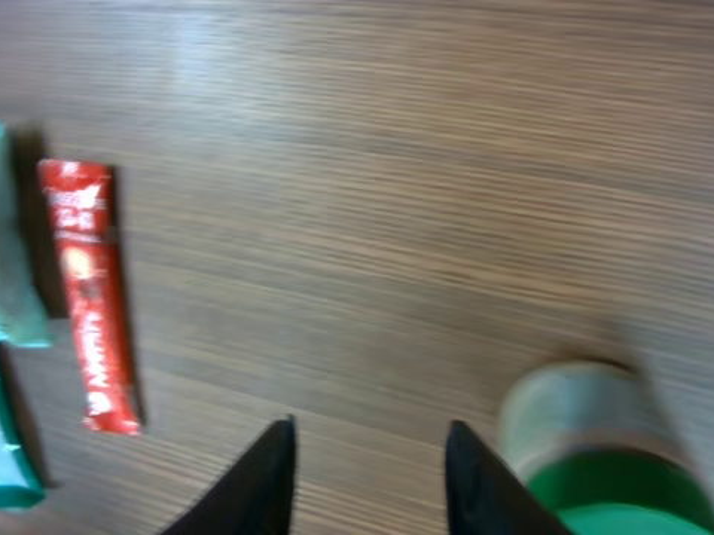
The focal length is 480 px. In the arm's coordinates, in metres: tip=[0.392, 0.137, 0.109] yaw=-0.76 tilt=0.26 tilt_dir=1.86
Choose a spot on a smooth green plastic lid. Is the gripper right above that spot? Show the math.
Smooth green plastic lid: at (618, 492)
Where the gripper would land: (434, 267)
Error right in the picture: about 0.060 m
Error up in the picture: about -0.034 m
Picture right, in the arm's axes = (cos(yaw), sin(yaw)) = (cos(-0.76), sin(-0.76)) = (0.725, -0.689)
Picture up, in the arm's axes = (-sin(yaw), cos(yaw)) = (0.689, 0.725)
Move = error right * picture right + error up * picture up = 0.060 * (0.725, -0.689) + (-0.034) * (0.689, 0.725) = (0.020, -0.066) m
Target = tip + move = (0.392, 0.137) + (0.020, -0.066) = (0.412, 0.071) m
Distance to move = sqrt(0.020^2 + (-0.066)^2) = 0.069 m
Lined up (within 0.02 m)? 0.069 >= 0.02, so no
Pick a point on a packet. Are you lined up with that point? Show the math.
Packet: at (75, 180)
Where the gripper would land: (434, 267)
Error right in the picture: about -0.172 m
Error up in the picture: about 0.033 m
Picture right, in the arm's axes = (cos(yaw), sin(yaw)) = (cos(-0.76), sin(-0.76)) = (0.725, -0.689)
Picture up, in the arm's axes = (-sin(yaw), cos(yaw)) = (0.689, 0.725)
Move = error right * picture right + error up * picture up = -0.172 * (0.725, -0.689) + 0.033 * (0.689, 0.725) = (-0.102, 0.142) m
Target = tip + move = (0.392, 0.137) + (-0.102, 0.142) = (0.290, 0.279) m
Distance to move = sqrt((-0.102)^2 + 0.142^2) = 0.175 m
Lined up (within 0.02 m)? 0.175 >= 0.02, so no
